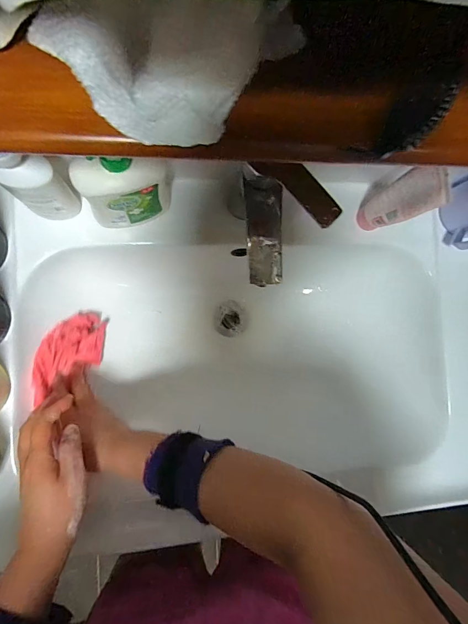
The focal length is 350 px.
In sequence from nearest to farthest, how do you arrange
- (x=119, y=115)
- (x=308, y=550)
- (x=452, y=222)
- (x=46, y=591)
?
1. (x=119, y=115)
2. (x=308, y=550)
3. (x=46, y=591)
4. (x=452, y=222)

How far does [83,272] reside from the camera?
499 millimetres

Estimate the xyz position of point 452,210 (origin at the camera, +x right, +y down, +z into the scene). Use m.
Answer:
(0.327, -0.152, 0.518)

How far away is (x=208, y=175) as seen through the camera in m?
0.544

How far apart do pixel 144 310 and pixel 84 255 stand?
0.136 metres

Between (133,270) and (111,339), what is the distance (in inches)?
4.61

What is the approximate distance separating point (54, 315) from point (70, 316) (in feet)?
0.065

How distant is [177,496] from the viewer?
1.165 feet

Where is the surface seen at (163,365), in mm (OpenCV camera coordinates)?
(-126, 96, 615)

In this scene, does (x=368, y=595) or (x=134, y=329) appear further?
(x=134, y=329)

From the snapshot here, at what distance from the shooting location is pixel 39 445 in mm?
346

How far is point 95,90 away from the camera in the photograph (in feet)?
0.574

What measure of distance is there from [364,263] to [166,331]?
14.23 inches

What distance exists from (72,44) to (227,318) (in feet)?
1.572

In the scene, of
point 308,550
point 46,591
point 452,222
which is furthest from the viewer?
point 452,222

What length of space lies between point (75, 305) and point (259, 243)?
29.7cm

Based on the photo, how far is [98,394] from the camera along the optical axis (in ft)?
1.811

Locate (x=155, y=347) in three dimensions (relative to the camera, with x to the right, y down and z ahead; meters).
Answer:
(-0.138, 0.061, 0.606)

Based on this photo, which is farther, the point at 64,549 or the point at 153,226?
the point at 153,226

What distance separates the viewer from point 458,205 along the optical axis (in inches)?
20.04

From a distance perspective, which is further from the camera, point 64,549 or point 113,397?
point 113,397

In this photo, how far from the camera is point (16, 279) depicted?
1.407 ft

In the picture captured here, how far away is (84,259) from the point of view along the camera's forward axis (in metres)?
0.493
